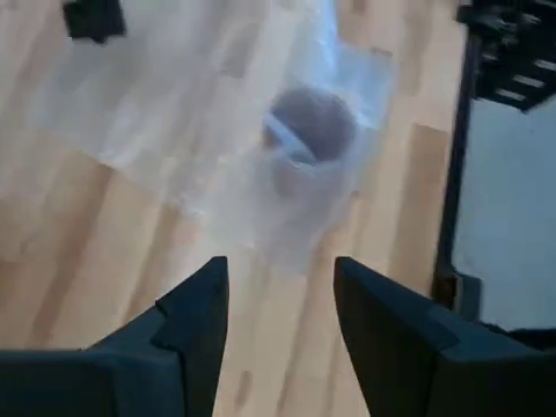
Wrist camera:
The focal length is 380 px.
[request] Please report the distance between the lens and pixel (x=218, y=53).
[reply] Around 47.1 centimetres.
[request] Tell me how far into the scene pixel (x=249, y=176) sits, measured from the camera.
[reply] Around 43.8 centimetres.
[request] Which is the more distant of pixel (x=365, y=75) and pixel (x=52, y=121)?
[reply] Pixel (x=365, y=75).
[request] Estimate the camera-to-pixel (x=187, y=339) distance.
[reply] Around 6.1 centimetres.
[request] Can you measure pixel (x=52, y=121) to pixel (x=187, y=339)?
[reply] Around 45.5 centimetres.
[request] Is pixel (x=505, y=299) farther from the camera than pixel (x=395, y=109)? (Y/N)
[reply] Y.
